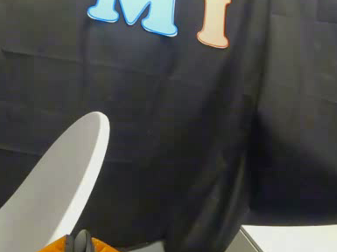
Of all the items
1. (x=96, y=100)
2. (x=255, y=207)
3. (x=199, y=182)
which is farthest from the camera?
(x=199, y=182)

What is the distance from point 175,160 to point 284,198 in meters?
0.521

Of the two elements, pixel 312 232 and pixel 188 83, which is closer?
pixel 312 232

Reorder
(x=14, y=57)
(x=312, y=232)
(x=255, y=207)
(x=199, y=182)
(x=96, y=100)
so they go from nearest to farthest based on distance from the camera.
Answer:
(x=312, y=232) → (x=14, y=57) → (x=96, y=100) → (x=255, y=207) → (x=199, y=182)

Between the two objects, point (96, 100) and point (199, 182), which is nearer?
point (96, 100)

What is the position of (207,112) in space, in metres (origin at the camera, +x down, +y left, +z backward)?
(-0.066, -0.181, -1.295)

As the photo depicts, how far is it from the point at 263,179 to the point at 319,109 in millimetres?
402

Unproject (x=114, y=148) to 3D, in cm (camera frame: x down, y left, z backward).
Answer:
(10.3, 20.9, -110.7)

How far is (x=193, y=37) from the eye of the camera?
3.878ft

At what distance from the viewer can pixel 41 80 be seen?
36.03 inches

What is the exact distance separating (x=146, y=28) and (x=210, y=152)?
2.300 feet

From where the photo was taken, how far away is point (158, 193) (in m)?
1.296

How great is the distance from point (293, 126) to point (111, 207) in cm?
85.9

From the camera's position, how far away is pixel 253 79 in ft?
4.240

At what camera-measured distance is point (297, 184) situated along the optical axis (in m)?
1.047

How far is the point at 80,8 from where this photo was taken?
93.8 cm

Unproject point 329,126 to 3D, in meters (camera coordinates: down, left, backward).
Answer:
(0.004, -0.632, -0.981)

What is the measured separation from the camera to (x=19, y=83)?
2.891ft

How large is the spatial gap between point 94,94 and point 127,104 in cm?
13.6

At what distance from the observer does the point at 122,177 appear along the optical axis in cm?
116.0

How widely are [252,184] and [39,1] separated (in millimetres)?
1219

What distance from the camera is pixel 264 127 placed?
3.934ft

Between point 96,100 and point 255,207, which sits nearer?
point 96,100
